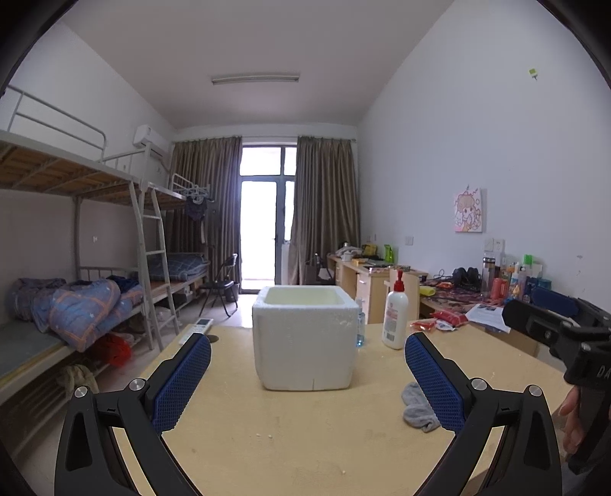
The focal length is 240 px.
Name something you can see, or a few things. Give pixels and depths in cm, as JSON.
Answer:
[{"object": "white square foam box", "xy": [306, 337], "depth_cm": 36.3}, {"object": "crumpled grey cloth", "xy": [419, 408], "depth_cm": 28.8}]

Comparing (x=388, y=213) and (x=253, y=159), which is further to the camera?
(x=253, y=159)

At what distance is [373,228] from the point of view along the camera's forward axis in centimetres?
322.2

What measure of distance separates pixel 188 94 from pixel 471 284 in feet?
12.982

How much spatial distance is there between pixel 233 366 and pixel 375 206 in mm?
3048

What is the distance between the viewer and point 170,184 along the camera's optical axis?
343.3cm

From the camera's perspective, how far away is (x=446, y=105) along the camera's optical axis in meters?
1.329

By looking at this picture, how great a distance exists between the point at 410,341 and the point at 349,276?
262.0 cm

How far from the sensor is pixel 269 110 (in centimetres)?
318.2

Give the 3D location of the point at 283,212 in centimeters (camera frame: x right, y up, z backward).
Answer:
(-39.6, 90.5, -389.4)

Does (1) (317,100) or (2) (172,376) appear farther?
(1) (317,100)

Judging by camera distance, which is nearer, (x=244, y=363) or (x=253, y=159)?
(x=244, y=363)

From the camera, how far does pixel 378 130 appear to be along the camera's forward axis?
2.798 m

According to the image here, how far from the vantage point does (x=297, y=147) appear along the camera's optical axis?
3627 mm

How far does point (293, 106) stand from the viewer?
3103 mm

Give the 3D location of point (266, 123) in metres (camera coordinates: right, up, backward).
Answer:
(-0.729, 2.540, -3.584)

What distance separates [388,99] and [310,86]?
1.086m

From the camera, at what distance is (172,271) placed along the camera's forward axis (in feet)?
9.219
